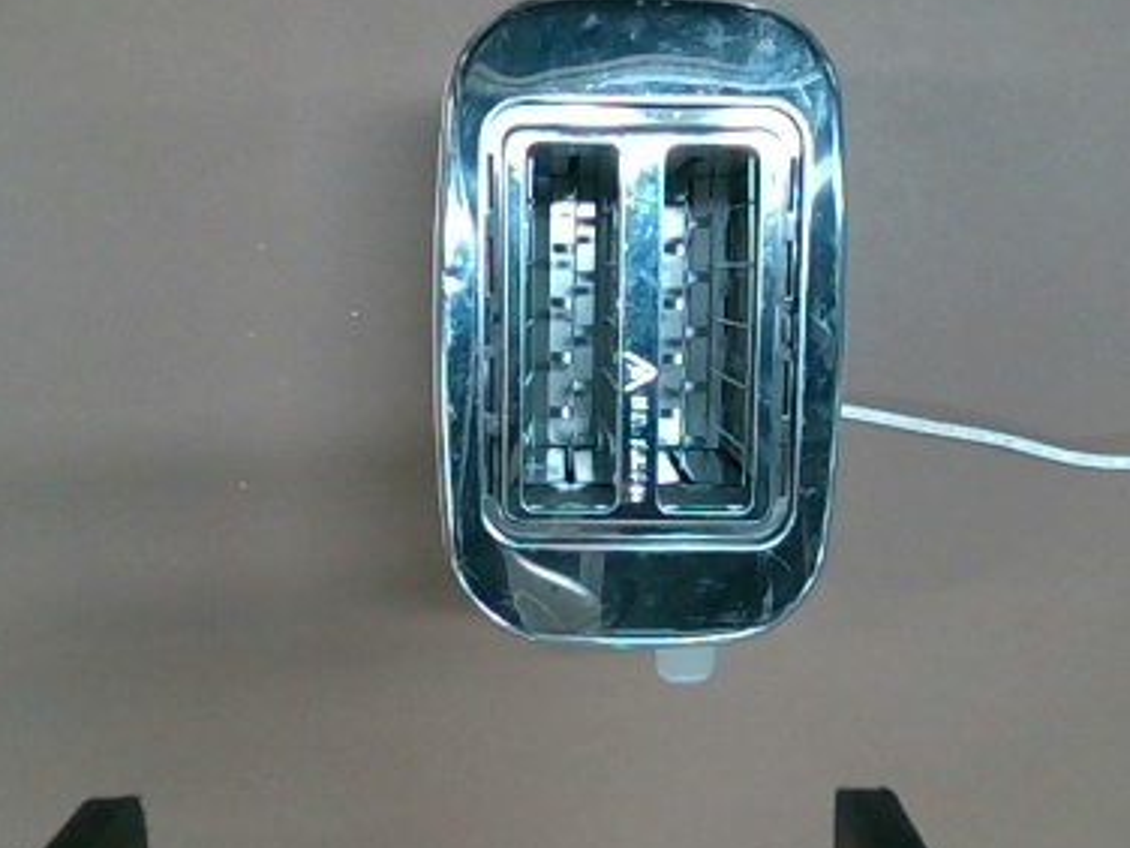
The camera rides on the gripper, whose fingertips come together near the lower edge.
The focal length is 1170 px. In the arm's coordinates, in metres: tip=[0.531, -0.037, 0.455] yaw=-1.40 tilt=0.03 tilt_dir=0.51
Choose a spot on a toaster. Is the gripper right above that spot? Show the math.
Toaster: pixel (638, 386)
Spot straight below the gripper: (542, 480)
Offset right in the image ≈ 0.038 m
Offset up in the image ≈ 0.036 m
Image right, in the arm's axes = (cos(yaw), sin(yaw)) = (cos(-1.40), sin(-1.40)) = (0.170, -0.985)
Image up, in the arm's axes = (-sin(yaw), cos(yaw)) = (0.985, 0.170)
Move = offset right · image right + offset up · image up = 0.038 · (0.170, -0.985) + 0.036 · (0.985, 0.170) = (0.042, -0.031) m
Target = tip + move = (0.531, -0.037) + (0.042, -0.031) = (0.573, -0.068) m
Length of the move = √(0.042² + (-0.031)²) = 0.052 m
Lined up (within 0.02 m)? 0.052 ≥ 0.02, so no
